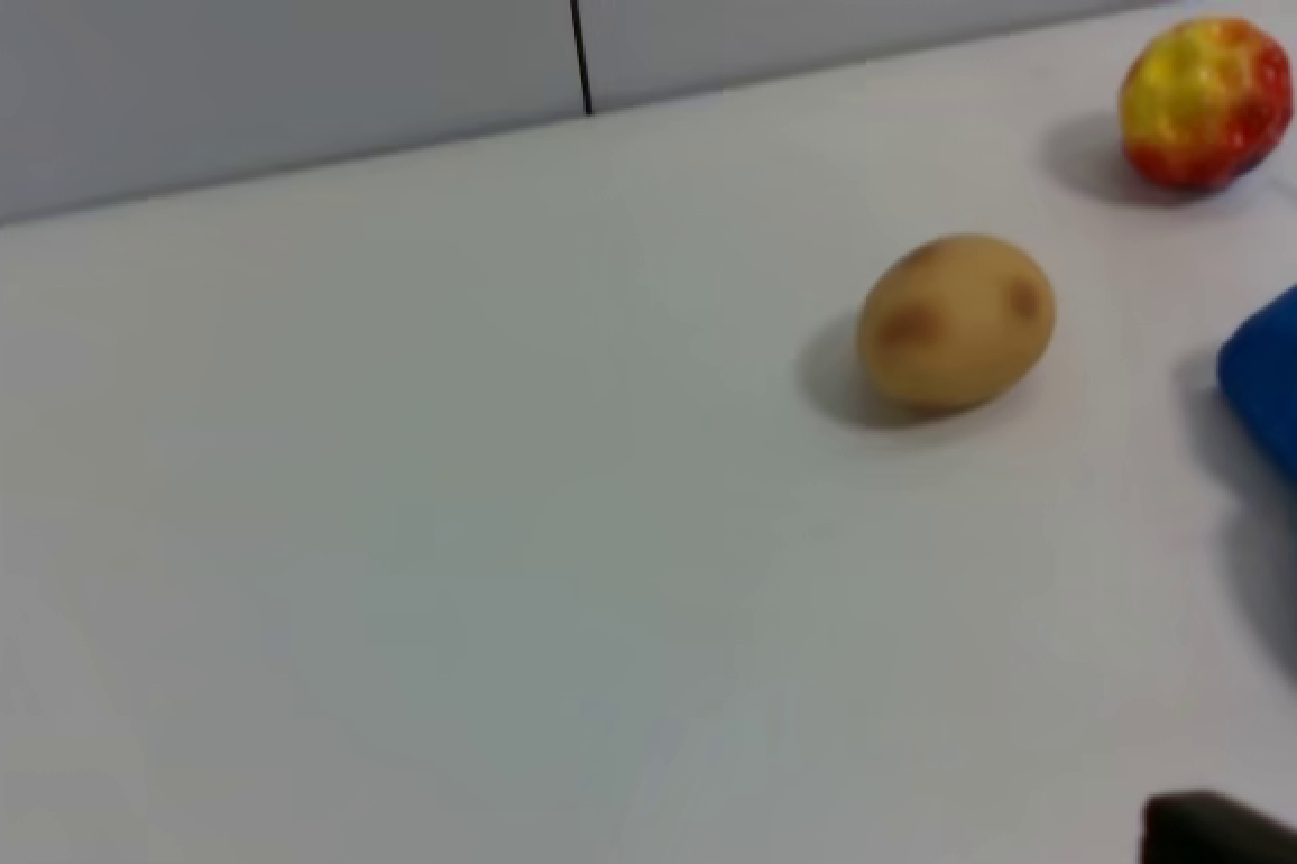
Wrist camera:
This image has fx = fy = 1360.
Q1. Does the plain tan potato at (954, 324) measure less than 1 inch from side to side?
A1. No

